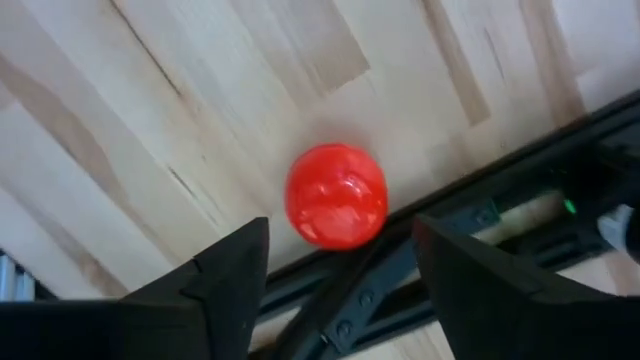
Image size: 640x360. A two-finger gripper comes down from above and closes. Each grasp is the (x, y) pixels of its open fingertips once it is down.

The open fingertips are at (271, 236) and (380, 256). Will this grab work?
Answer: No

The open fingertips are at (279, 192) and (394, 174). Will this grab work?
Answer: Yes

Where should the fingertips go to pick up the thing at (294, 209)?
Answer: [[270, 181], [403, 188]]

